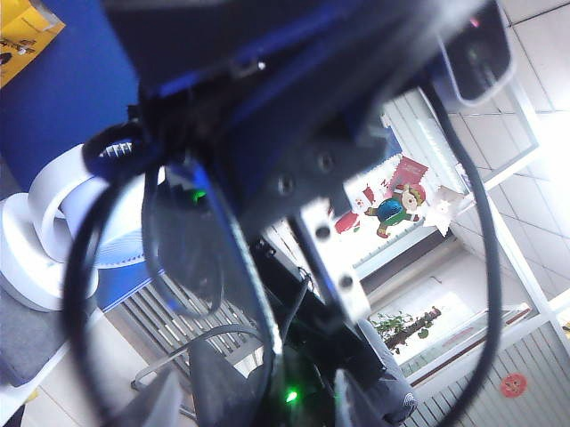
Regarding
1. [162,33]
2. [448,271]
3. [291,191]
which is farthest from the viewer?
[448,271]

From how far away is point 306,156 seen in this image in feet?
0.414

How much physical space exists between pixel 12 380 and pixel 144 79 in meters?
0.614

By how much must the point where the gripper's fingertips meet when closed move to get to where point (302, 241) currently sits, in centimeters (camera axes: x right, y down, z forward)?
(1.3, -2.8, 5.3)

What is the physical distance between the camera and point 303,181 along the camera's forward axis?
12.8 centimetres

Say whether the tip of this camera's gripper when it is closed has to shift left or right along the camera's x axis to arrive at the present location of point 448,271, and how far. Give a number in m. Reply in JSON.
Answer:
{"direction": "right", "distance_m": 1.156}

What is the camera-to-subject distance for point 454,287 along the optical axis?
115.20 inches

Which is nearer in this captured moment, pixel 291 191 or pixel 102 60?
pixel 291 191

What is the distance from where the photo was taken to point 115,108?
72.2cm

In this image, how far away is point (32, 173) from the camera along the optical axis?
73.9 cm

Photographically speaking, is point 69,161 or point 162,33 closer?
point 162,33

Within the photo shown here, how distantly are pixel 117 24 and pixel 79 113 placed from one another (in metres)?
0.724

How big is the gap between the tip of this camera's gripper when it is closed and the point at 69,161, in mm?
574

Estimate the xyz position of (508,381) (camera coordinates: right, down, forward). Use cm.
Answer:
(105.8, 82.0, 199.5)

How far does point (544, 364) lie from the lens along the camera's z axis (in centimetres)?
198.4

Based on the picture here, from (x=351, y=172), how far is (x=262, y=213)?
0.111ft

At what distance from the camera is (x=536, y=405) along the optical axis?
2005 mm

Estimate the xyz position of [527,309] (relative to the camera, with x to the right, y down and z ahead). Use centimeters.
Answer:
(121.4, 49.0, 210.1)

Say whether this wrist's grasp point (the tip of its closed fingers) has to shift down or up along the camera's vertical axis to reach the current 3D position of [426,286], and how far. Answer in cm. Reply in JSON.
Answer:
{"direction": "down", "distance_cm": 49.6}

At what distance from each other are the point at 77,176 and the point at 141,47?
0.537 meters

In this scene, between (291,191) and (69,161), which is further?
(69,161)

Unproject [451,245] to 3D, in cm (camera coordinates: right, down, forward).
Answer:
(117.5, 22.7, 300.8)

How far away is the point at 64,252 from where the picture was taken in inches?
25.90

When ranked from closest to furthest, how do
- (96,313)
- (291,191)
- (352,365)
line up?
(291,191) → (352,365) → (96,313)

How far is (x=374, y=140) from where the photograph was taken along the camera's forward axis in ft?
0.434

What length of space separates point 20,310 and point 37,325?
3.8 cm
